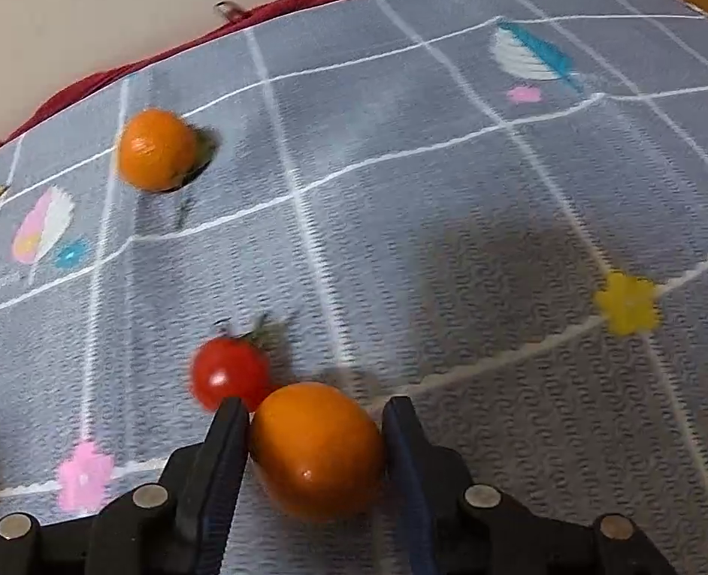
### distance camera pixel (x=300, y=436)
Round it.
Pixel (x=300, y=436) sits about 10 centimetres away.

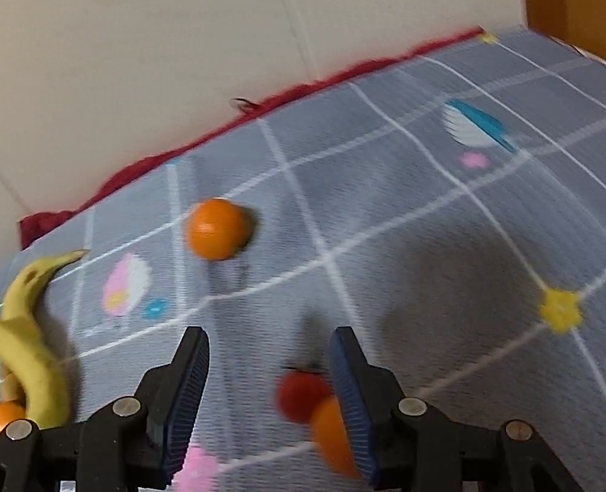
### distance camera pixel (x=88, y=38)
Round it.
Pixel (x=88, y=38) sits about 28 centimetres away.

